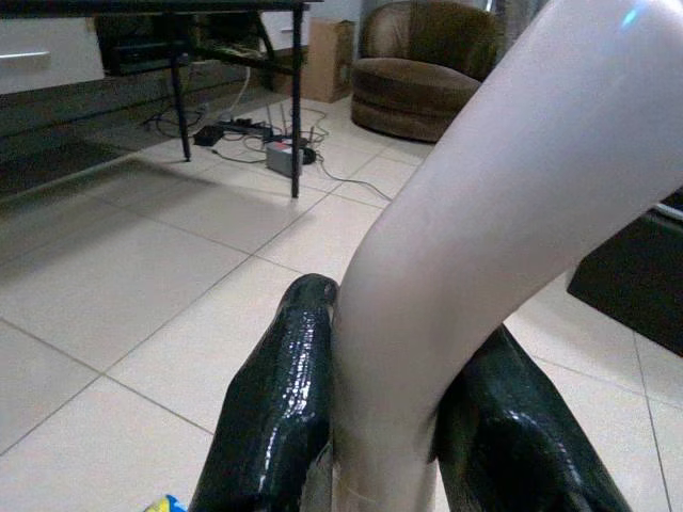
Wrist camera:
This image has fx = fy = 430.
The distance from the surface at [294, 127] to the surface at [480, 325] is 53.7 inches.
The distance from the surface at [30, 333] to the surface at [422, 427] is 42.4 inches.
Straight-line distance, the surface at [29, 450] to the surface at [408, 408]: 35.0 inches.
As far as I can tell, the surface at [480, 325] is 2.4 inches from the camera.
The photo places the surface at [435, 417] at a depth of 2.7 inches.
